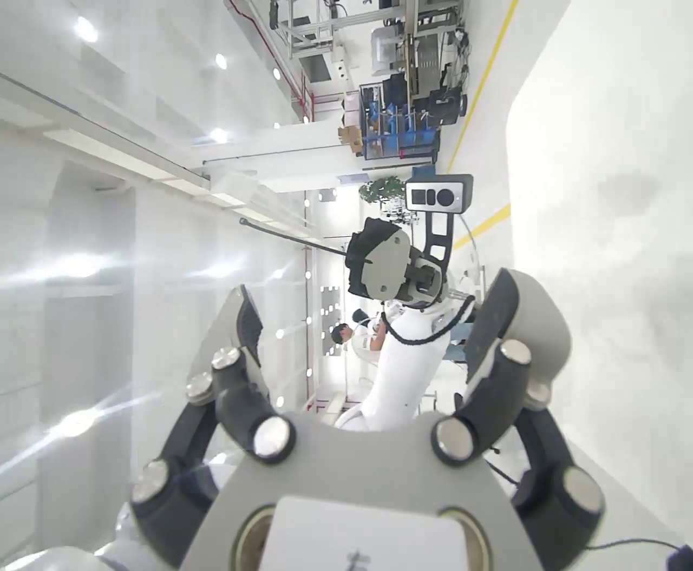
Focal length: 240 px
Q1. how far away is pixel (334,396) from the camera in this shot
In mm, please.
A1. 7881 mm.

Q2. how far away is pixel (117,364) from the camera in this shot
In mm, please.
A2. 3495 mm.

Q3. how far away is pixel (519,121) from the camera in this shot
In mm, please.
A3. 470 mm.

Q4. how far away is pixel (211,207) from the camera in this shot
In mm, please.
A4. 5107 mm.

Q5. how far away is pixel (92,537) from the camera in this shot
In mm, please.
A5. 3061 mm.

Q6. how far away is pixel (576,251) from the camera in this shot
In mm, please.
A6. 319 mm.

